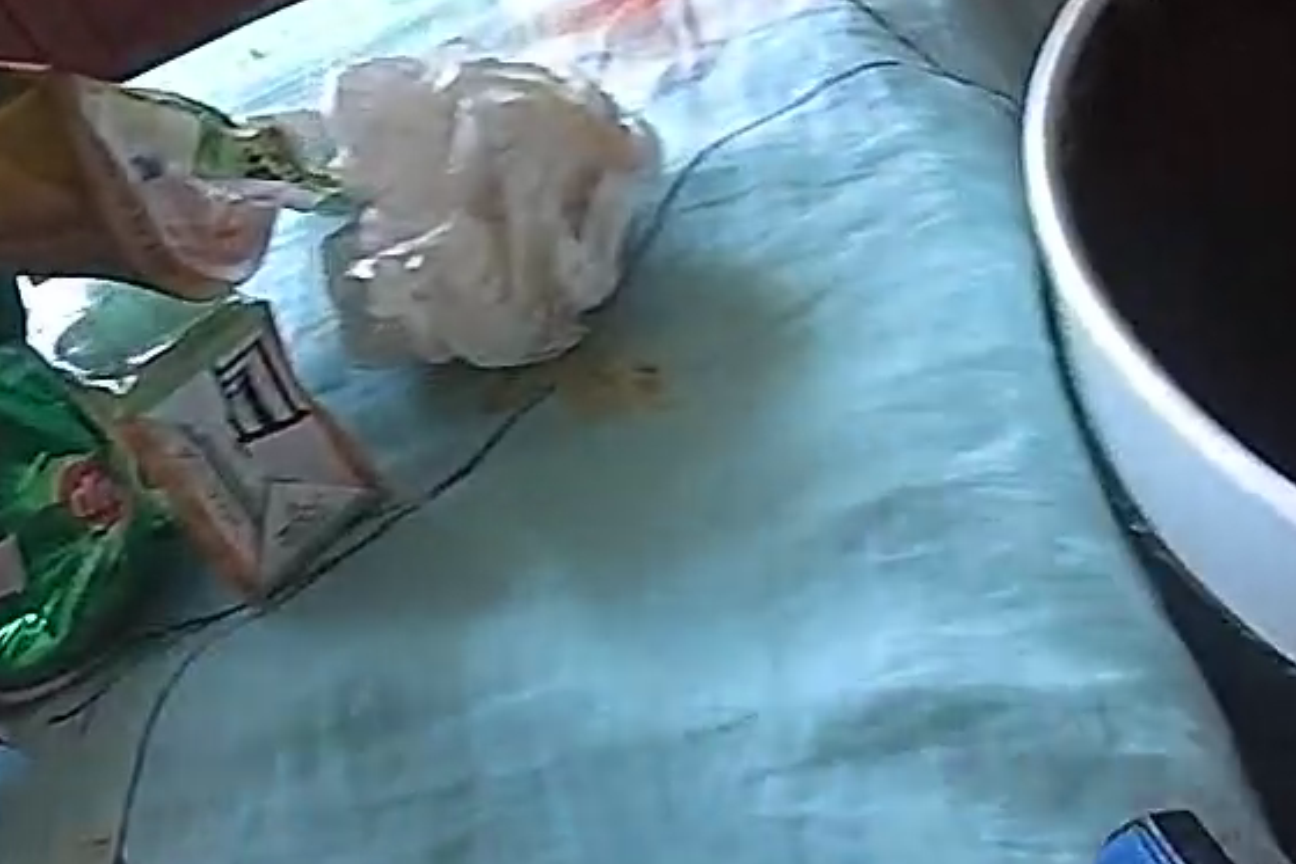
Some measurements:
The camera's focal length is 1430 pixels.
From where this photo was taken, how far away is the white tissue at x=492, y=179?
24 centimeters
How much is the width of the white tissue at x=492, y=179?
5 centimeters
